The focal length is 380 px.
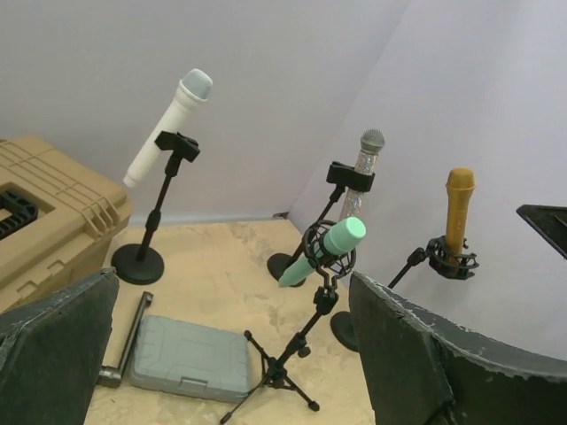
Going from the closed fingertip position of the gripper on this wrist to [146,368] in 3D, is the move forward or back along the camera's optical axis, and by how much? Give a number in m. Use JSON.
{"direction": "forward", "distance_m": 0.425}

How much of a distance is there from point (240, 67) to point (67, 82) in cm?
33.9

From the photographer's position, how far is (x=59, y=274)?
487 mm

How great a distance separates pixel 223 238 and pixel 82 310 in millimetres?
892

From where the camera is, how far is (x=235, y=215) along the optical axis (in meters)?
1.107

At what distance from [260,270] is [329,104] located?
1.551ft

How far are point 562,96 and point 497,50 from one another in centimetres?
15.7

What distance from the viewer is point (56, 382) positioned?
0.093m

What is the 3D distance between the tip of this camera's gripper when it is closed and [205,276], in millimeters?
731

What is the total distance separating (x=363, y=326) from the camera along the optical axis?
12.9 cm

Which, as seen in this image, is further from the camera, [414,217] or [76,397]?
[414,217]

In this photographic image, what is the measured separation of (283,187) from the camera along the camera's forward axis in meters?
1.152

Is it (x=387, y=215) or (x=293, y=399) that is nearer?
(x=293, y=399)

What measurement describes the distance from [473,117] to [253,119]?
483 millimetres

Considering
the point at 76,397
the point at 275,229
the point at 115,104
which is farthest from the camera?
the point at 275,229

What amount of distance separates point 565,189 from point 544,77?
21.4cm

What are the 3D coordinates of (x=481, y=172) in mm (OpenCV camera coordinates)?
(419, -86, 841)

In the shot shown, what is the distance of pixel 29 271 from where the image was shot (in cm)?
44.8

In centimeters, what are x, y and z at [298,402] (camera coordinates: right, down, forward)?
(2.6, 35.5, 70.9)

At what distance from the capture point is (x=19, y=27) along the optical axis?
0.532m

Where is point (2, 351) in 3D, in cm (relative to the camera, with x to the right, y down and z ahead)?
(-5.6, 2.8, 7.1)

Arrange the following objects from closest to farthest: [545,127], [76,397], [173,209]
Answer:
1. [76,397]
2. [545,127]
3. [173,209]

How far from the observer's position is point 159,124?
0.600 meters

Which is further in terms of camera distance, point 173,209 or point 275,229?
point 275,229

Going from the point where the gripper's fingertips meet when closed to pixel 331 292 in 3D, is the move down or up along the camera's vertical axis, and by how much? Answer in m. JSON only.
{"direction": "down", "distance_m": 0.094}

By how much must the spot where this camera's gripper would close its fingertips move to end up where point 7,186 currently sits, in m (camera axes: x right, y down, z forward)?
(-0.371, -0.063, 0.360)

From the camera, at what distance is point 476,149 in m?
0.846
